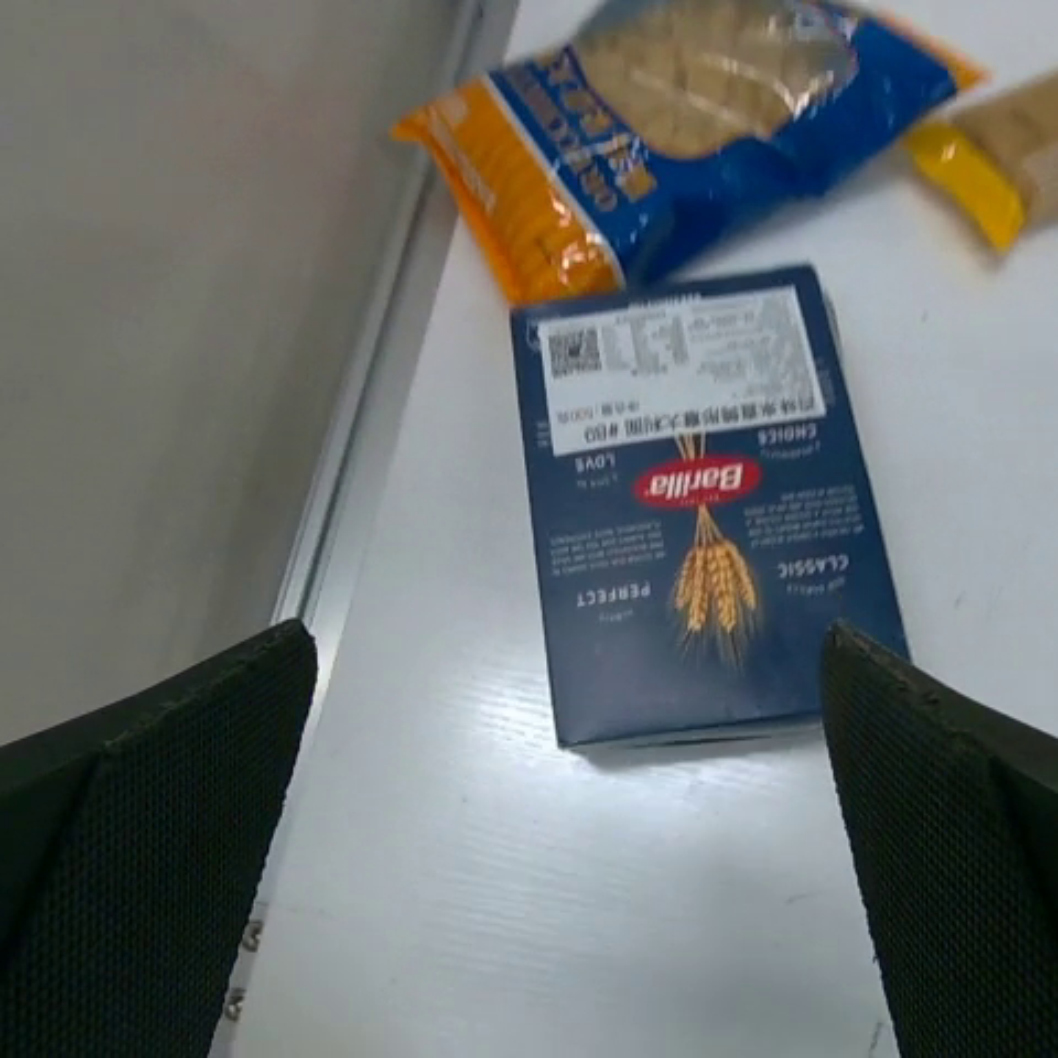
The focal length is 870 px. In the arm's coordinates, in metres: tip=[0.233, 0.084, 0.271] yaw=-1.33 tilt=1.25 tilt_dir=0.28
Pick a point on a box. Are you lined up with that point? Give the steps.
Box: at (706, 523)
Where the gripper would land if lowered vertically: (646, 779)
Error right in the image ≈ 0.029 m
Error up in the image ≈ 0.091 m
Image right, in the arm's axes = (cos(yaw), sin(yaw)) = (cos(-1.33), sin(-1.33)) = (0.238, -0.971)
Image up, in the arm's axes = (-sin(yaw), cos(yaw)) = (0.971, 0.238)
Move = error right × image right + error up × image up = 0.029 × (0.238, -0.971) + 0.091 × (0.971, 0.238) = (0.095, -0.007) m
Goal = tip + move = (0.233, 0.084) + (0.095, -0.007) = (0.328, 0.077) m
Distance to move = √(0.095² + (-0.007)²) = 0.095 m
Lined up (within 0.02 m)? 0.095 ≥ 0.02, so no
